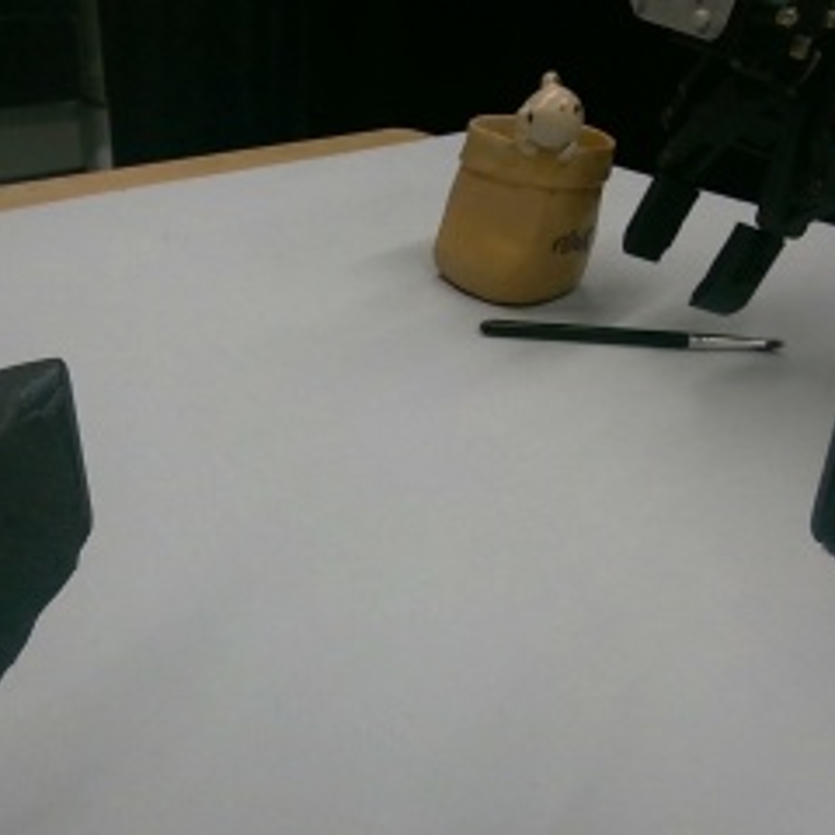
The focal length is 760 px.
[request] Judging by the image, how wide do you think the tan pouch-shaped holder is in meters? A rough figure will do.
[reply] Just about 0.07 m.
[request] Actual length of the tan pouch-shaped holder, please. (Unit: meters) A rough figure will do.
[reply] Probably 0.10 m.
